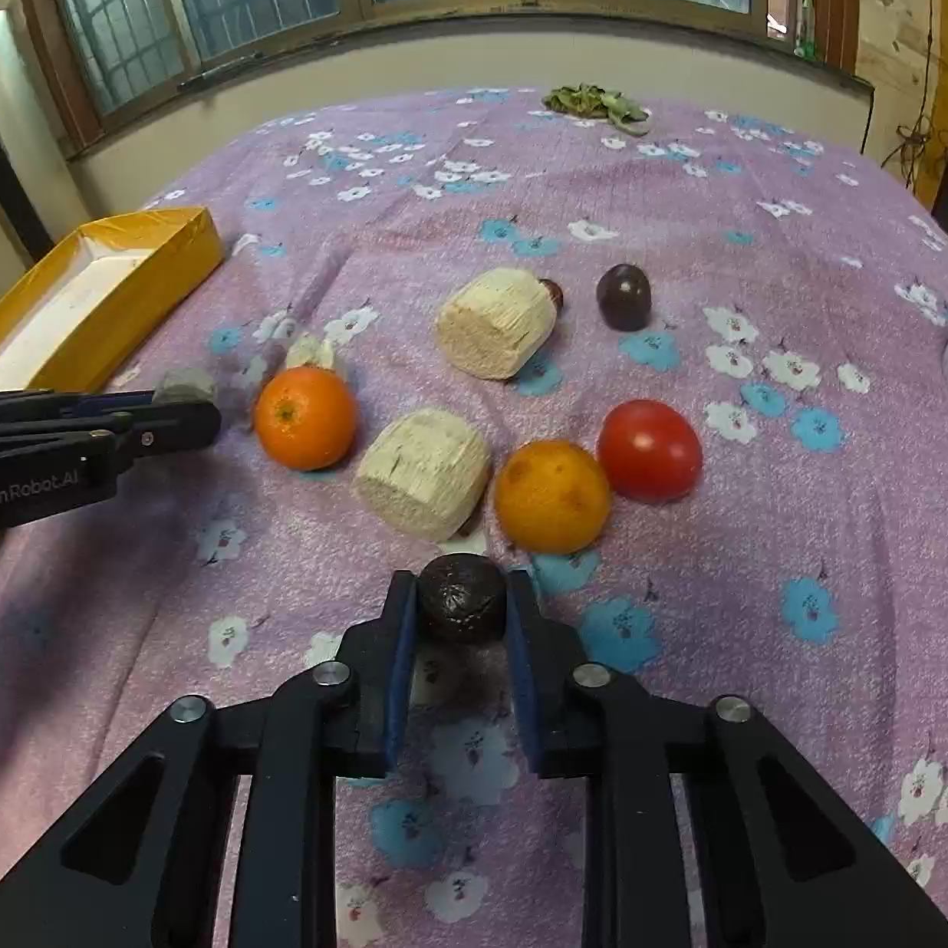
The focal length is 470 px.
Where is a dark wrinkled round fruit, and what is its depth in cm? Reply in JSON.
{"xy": [460, 589], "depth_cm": 11.3}
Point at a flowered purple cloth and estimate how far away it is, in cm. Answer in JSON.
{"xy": [341, 229], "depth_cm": 23.8}
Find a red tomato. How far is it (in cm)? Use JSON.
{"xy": [648, 447], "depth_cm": 12.3}
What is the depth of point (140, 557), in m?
0.148
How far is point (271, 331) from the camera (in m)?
0.208
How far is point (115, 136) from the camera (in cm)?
110.1
